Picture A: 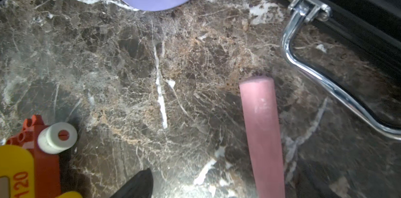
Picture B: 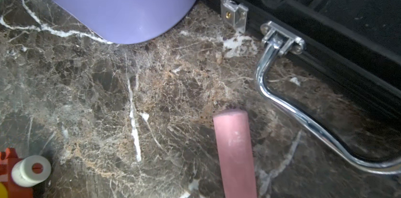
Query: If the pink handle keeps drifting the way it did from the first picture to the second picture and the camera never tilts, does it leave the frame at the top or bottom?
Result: bottom
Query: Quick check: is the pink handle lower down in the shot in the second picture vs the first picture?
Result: yes
